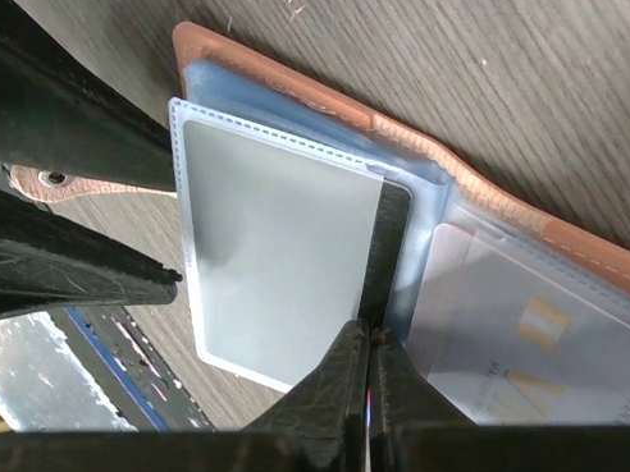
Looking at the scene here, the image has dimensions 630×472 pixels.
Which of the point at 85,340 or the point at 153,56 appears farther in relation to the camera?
the point at 85,340

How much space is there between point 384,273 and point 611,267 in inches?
1.96

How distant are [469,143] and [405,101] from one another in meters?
0.016

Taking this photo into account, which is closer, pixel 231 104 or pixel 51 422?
pixel 231 104

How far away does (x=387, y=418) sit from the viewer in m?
0.081

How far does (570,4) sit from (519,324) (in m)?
0.059

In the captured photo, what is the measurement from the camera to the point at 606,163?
92mm

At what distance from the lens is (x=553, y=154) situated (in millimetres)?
98

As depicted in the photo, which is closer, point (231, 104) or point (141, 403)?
point (231, 104)

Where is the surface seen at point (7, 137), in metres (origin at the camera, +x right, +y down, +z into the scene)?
(-0.081, -0.026, 0.159)

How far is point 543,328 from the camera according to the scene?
10.4 centimetres

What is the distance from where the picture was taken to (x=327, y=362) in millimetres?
111

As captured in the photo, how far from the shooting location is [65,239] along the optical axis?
0.129 meters

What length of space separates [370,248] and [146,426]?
0.863 feet

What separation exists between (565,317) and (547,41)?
1.96 inches

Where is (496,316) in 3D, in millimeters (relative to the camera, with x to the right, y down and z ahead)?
(38, 17, 110)

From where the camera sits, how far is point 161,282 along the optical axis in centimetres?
14.3

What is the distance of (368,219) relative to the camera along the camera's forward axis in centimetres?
12.2

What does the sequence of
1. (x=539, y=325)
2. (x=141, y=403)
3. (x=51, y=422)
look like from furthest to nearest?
1. (x=51, y=422)
2. (x=141, y=403)
3. (x=539, y=325)

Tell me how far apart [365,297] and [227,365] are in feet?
0.226

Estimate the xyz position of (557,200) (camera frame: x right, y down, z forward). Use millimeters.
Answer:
(46, -7, 101)

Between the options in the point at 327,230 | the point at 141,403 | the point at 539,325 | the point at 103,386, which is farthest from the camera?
the point at 103,386

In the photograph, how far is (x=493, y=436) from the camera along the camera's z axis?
0.106ft
